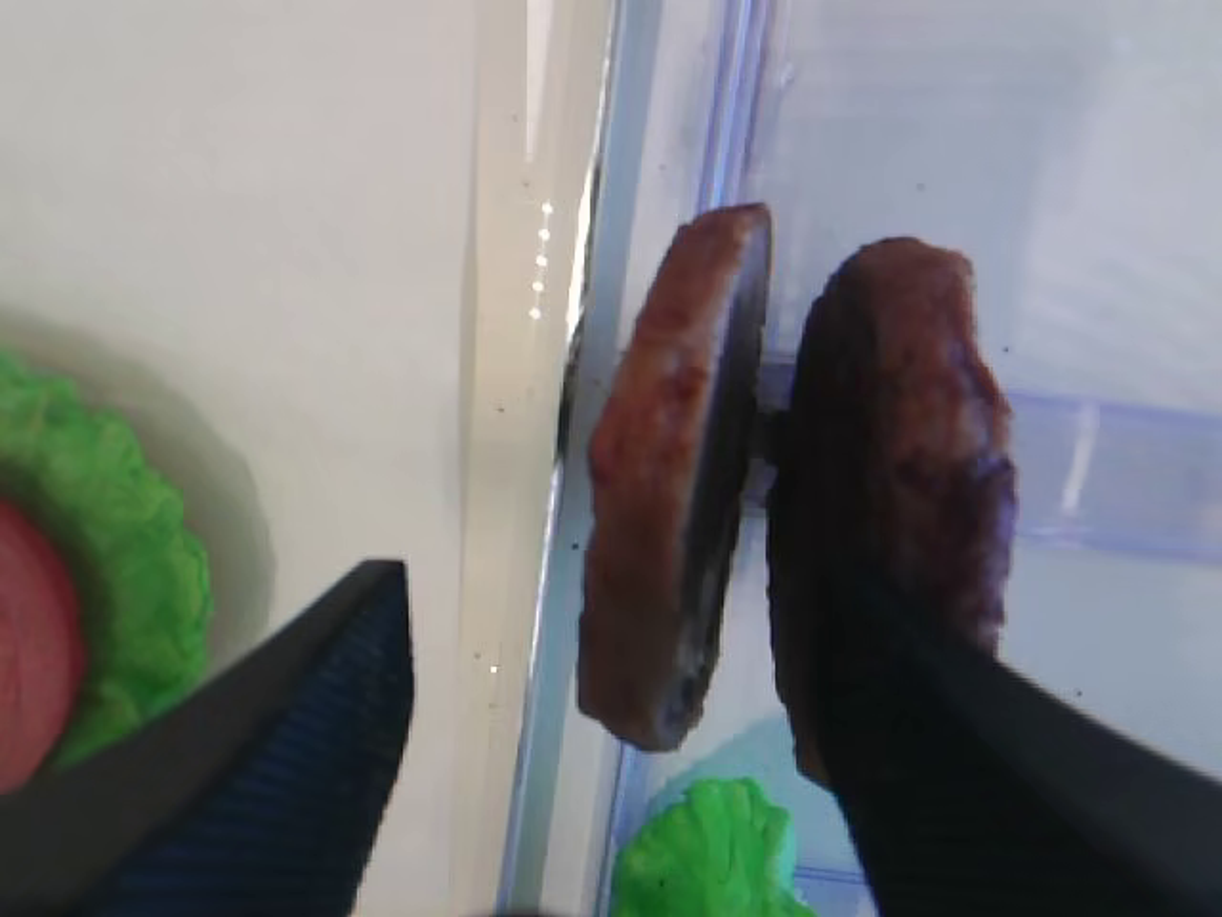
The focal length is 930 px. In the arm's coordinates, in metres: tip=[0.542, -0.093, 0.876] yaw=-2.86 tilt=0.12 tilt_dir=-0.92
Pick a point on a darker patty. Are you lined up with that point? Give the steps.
Darker patty: pixel (898, 476)
Spot straight below the gripper: (612, 620)
Gap right in the image ~ 0.035 m
Gap up in the image ~ 0.021 m
Image right, in the arm's axes = (cos(yaw), sin(yaw)) = (cos(-2.86), sin(-2.86)) = (-0.961, -0.278)
Image up, in the arm's axes = (-sin(yaw), cos(yaw)) = (0.278, -0.961)
Move = gap right * image right + gap up * image up = 0.035 * (-0.961, -0.278) + 0.021 * (0.278, -0.961) = (-0.028, -0.030) m
Goal = tip + move = (0.542, -0.093) + (-0.028, -0.030) = (0.514, -0.123) m
Length of the move = sqrt((-0.028)**2 + (-0.030)**2) = 0.041 m
Lined up (within 0.02 m)? 0.041 >= 0.02, so no
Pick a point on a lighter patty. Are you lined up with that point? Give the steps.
Lighter patty: pixel (661, 537)
Spot straight below the gripper: (612, 620)
Gap right in the image ~ 0.006 m
Gap up in the image ~ 0.014 m
Image right, in the arm's axes = (cos(yaw), sin(yaw)) = (cos(-2.86), sin(-2.86)) = (-0.961, -0.278)
Image up, in the arm's axes = (-sin(yaw), cos(yaw)) = (0.278, -0.961)
Move = gap right * image right + gap up * image up = 0.006 * (-0.961, -0.278) + 0.014 * (0.278, -0.961) = (-0.002, -0.015) m
Goal = tip + move = (0.542, -0.093) + (-0.002, -0.015) = (0.540, -0.108) m
Length of the move = sqrt((-0.002)**2 + (-0.015)**2) = 0.015 m
Lined up (within 0.02 m)? 0.015 < 0.02, so yes
